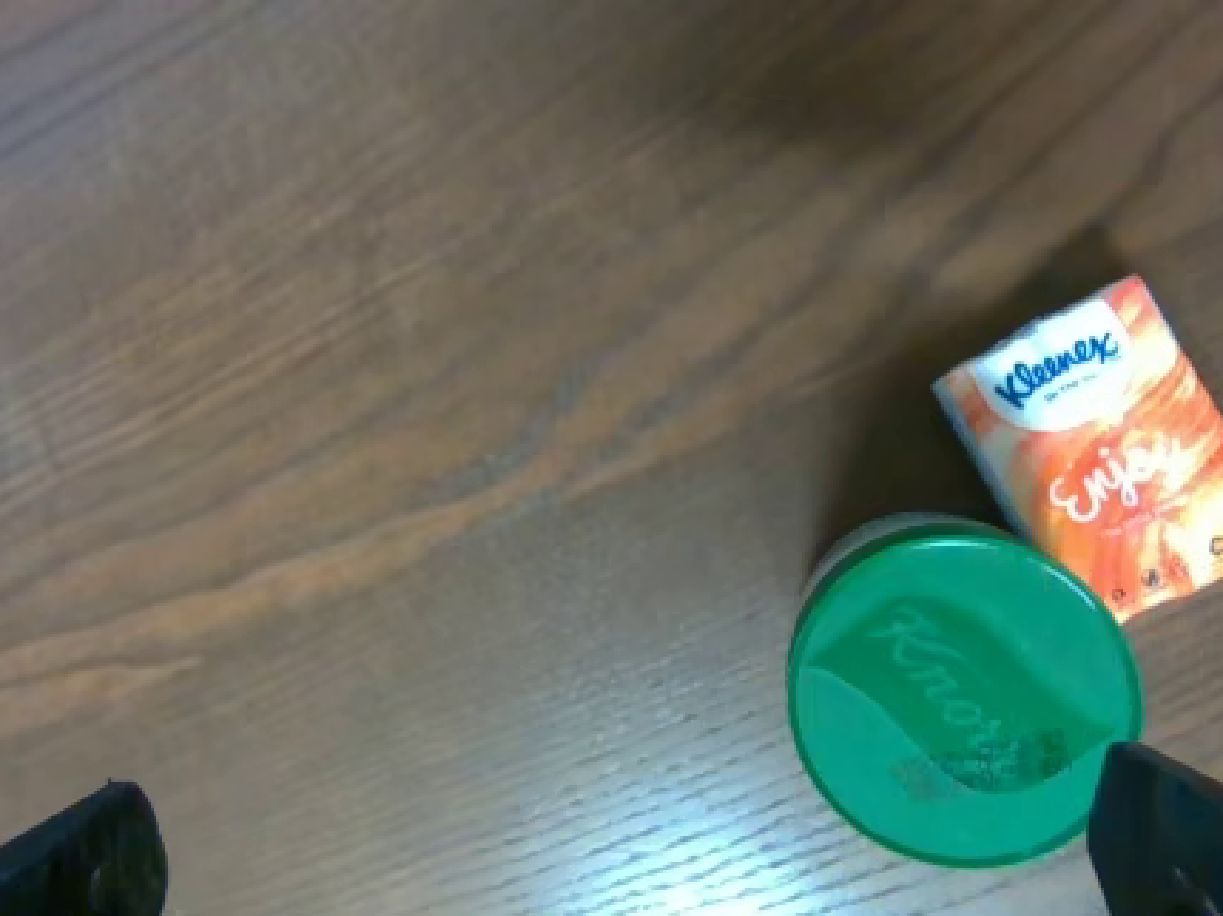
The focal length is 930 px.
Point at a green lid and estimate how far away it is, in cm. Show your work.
Location: (962, 667)
Opposite edges: (872, 834), (1040, 556)
Size in pixels = sqrt((1040 - 872)^2 + (834 - 556)^2) = 325 px
Physical size: about 6.1 cm
Depth = focal length * physical size / size in pixels = 930 * 6.1 / 325 = 17.5 cm
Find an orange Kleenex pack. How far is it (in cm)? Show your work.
Location: (1082, 411)
Opposite edges: (1033, 326), (1189, 594)
Size in pixels = sqrt((1189 - 1033)^2 + (594 - 326)^2) = 310 px
Physical size: about 7.2 cm
Depth = focal length * physical size / size in pixels = 930 * 7.2 / 310 = 21.6 cm
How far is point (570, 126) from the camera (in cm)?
27.6
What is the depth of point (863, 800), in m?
0.177
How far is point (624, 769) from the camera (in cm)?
27.9
